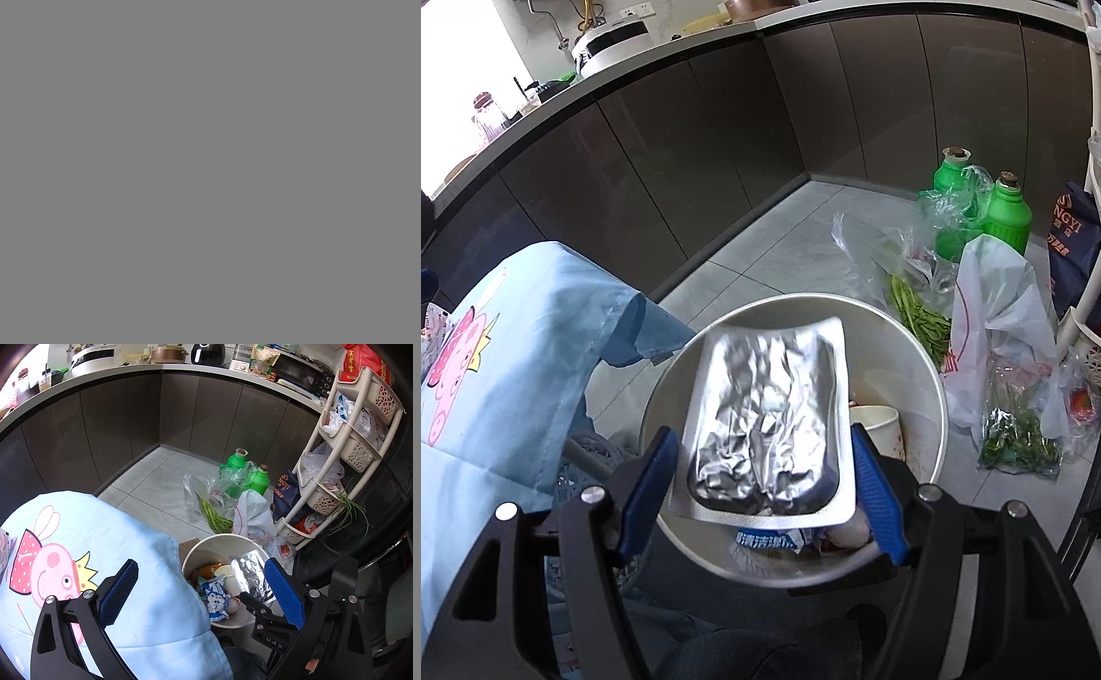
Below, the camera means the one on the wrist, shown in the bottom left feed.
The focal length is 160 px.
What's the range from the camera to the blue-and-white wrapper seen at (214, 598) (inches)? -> I'd estimate 12.6 in.
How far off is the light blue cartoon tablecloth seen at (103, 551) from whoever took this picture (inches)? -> Around 7.0 in.
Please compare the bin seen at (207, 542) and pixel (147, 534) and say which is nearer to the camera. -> Pixel (147, 534) is in front.
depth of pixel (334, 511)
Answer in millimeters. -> Somewhere near 540 mm.
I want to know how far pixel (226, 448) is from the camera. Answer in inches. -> It's roughly 44.1 in from the lens.
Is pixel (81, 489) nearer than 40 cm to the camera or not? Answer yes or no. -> no
